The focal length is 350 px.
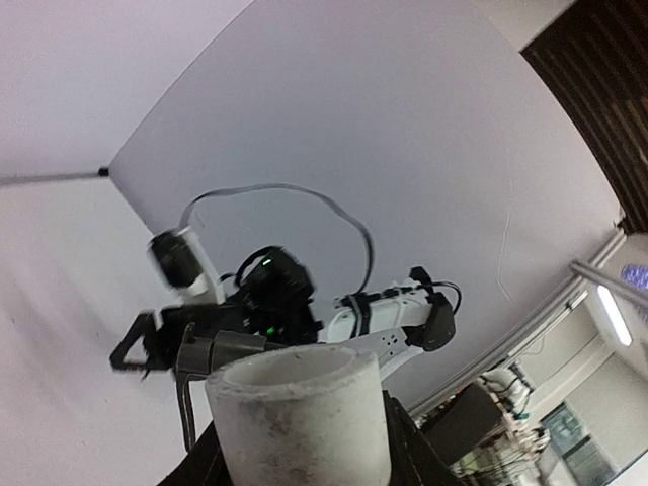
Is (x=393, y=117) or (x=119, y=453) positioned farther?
(x=393, y=117)

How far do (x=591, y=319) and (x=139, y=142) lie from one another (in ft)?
20.12

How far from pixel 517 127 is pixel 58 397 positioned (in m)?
1.00

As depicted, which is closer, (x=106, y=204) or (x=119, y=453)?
(x=119, y=453)

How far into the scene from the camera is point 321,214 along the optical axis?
2.538 ft

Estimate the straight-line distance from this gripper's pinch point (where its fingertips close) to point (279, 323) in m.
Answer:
0.32

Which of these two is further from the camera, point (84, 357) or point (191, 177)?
point (191, 177)

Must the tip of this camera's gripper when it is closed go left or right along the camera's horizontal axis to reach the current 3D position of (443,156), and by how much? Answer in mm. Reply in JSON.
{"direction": "right", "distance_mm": 284}

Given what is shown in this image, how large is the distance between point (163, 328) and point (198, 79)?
2.125 ft

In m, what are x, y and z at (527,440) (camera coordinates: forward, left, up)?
(2.045, -1.677, -1.618)

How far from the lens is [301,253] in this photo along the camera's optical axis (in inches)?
31.28

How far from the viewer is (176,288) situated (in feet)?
1.08

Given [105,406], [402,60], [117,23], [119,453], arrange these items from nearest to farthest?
[119,453]
[105,406]
[117,23]
[402,60]

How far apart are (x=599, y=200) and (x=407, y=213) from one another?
52.8 cm

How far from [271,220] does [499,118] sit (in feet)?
1.90

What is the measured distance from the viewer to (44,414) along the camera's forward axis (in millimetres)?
304

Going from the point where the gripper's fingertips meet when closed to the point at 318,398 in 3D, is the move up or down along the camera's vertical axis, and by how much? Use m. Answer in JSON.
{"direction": "up", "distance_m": 0.022}

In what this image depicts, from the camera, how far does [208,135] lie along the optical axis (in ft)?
2.55

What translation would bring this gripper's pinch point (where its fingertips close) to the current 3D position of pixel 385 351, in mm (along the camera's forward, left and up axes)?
(456, -117, -141)

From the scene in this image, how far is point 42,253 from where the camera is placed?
1.543ft

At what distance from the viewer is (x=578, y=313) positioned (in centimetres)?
413.9

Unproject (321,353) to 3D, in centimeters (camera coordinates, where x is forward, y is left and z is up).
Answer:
(8.3, -0.2, -2.9)

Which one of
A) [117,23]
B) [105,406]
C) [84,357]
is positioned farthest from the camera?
[117,23]

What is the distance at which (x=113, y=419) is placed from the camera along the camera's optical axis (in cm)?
38.8

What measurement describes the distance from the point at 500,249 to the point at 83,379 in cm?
85.9

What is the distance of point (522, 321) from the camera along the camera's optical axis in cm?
74.9

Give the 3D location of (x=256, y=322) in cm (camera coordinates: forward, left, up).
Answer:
(39.7, 7.0, -10.2)
